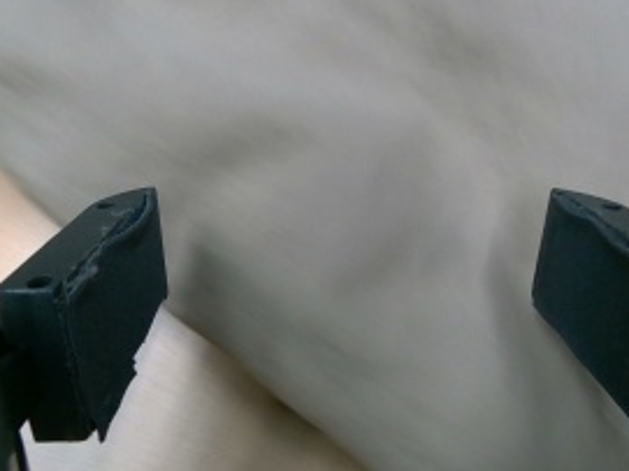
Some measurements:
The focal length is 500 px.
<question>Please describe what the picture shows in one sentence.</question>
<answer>The picture shows a blurry, wrinkled grey fabric lying on a light-coloured surface, with dark gripper fingers at the left and right edges.</answer>
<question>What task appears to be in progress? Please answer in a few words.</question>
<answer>Possibly manipulating a cloth</answer>
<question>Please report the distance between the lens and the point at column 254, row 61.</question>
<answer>Its depth is about 15 cm.</answer>
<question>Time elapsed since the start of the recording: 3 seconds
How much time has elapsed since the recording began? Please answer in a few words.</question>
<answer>3 seconds</answer>
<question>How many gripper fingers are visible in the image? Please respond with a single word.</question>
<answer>Two</answer>
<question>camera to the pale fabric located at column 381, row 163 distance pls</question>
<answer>Looks like 14 cm.</answer>
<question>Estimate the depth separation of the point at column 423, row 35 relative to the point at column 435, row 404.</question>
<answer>The gap is 3 cm.</answer>
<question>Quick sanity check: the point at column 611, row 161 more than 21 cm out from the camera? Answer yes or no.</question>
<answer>no</answer>
